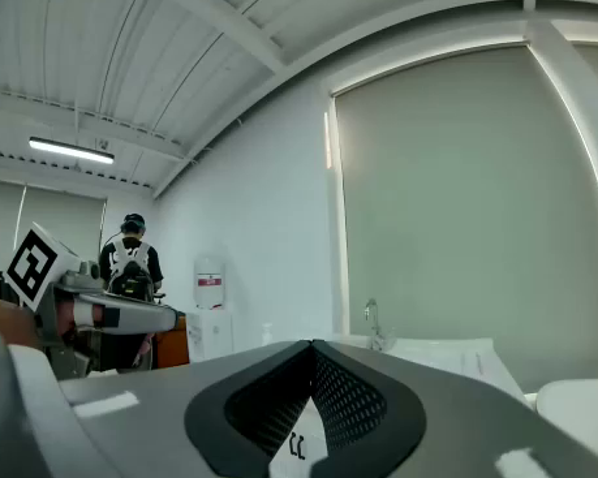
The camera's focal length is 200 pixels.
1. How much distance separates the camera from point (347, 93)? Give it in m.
1.30 metres
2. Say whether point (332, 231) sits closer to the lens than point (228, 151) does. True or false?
True
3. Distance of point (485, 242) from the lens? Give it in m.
0.71 metres
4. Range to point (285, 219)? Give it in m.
1.29 metres
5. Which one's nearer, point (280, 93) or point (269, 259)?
Point (269, 259)
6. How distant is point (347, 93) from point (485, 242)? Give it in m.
1.40 metres
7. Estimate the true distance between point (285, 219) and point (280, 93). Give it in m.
1.21 metres
